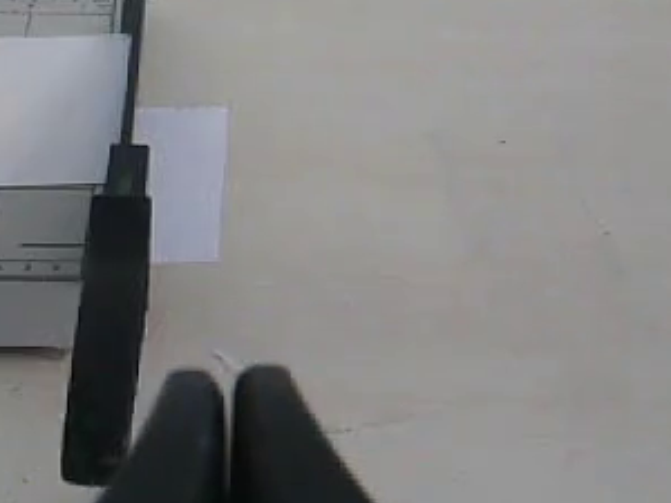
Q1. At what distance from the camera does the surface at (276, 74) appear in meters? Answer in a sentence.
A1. The depth of the surface at (276, 74) is 0.559 meters.

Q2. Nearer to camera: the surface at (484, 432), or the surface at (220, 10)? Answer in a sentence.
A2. Between the surface at (484, 432) and the surface at (220, 10), the one that comes first in depth is the surface at (484, 432).

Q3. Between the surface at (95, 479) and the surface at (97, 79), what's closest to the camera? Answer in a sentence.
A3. Weighing the surface at (95, 479) against the surface at (97, 79) for camera distance, the nearer is the surface at (95, 479).

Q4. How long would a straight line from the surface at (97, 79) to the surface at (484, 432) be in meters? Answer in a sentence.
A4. The 3D distance between the surface at (97, 79) and the surface at (484, 432) comes to 0.222 meters.

